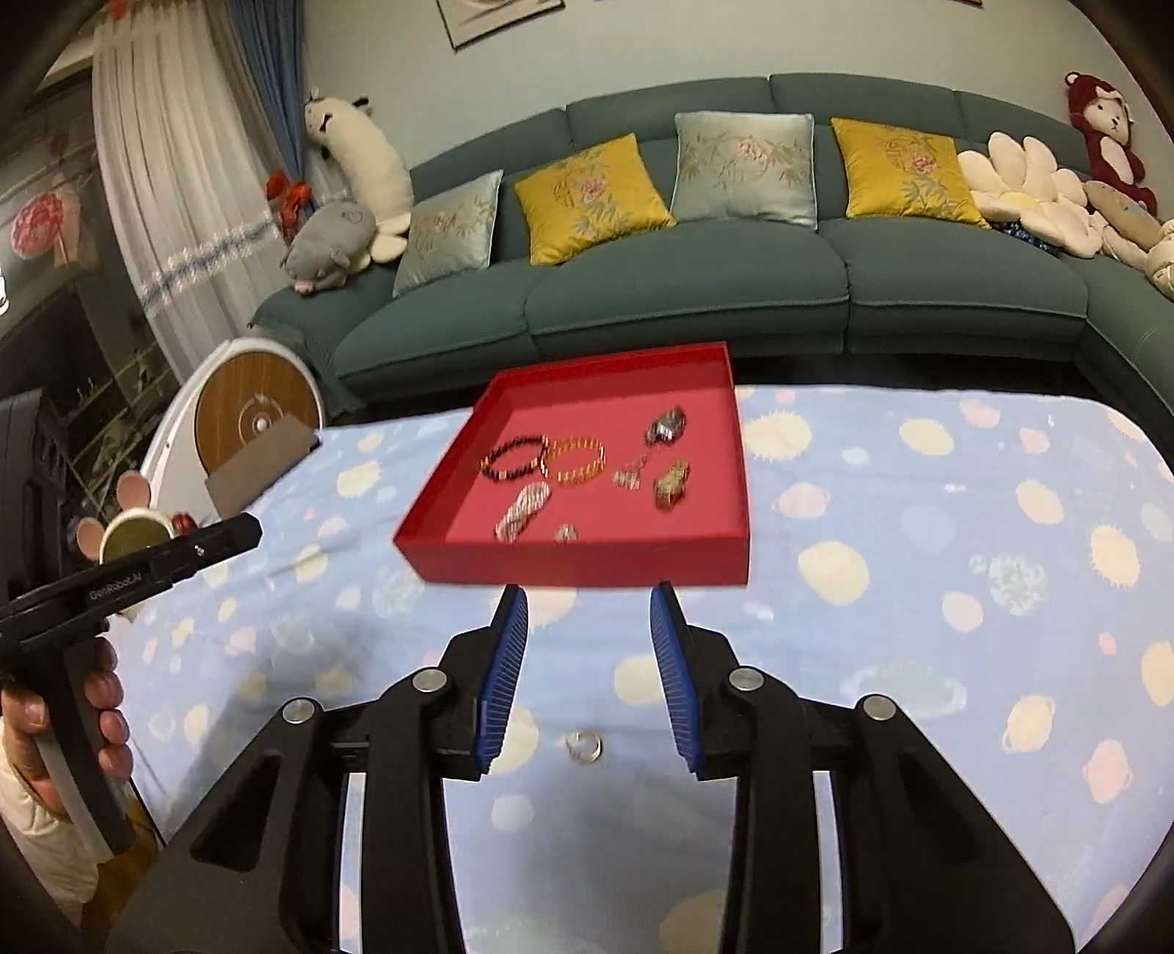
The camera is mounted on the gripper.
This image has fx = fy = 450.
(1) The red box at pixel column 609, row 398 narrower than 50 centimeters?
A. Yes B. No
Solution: A.
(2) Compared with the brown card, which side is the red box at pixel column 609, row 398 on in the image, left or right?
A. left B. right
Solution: B.
